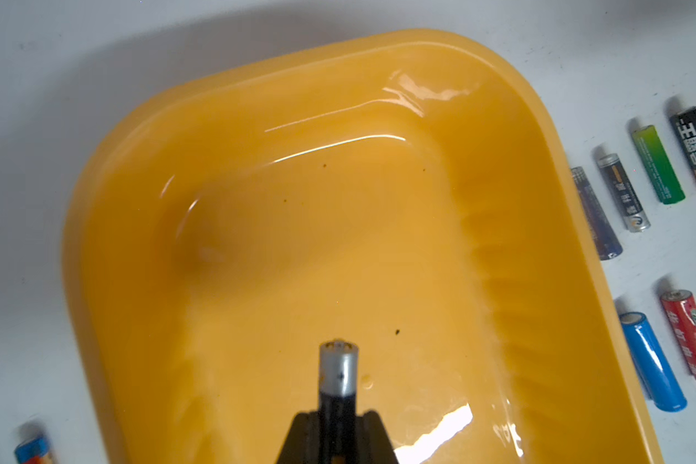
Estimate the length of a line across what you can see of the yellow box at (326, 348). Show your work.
Real size ~ 16.8 cm
Edges: (96, 414), (602, 271)
Size in the image = sqrt((602 - 96)**2 + (414 - 271)**2) = 526 px
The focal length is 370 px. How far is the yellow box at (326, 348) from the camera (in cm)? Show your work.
Distance from the camera = focal length * real size / size in the image = 370 * 16.8 / 526 = 11.8 cm
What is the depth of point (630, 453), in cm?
13.4
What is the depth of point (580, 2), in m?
0.219
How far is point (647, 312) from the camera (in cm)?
21.0
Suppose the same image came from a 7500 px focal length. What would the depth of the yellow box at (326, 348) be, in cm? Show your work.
Distance from the camera = focal length * real size / size in the image = 7500 * 16.8 / 526 = 239.5 cm
